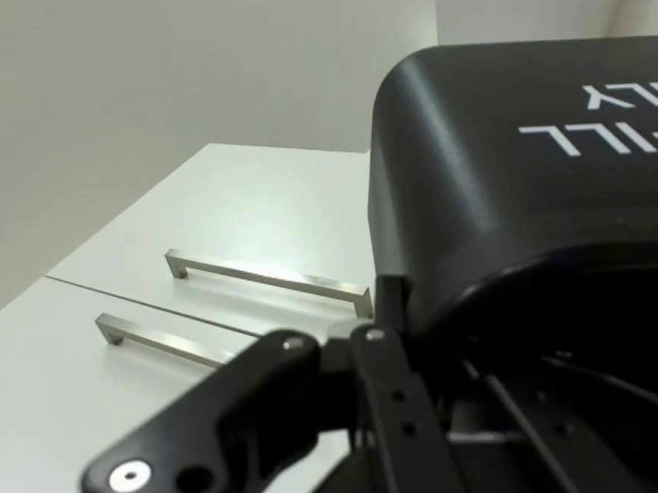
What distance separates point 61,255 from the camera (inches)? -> 26.3 in
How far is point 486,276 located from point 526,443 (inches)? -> 1.4 in
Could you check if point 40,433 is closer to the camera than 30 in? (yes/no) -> Yes
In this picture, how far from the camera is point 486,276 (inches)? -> 4.6 in
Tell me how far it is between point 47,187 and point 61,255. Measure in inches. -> 3.3 in
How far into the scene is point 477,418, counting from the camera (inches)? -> 4.6 in
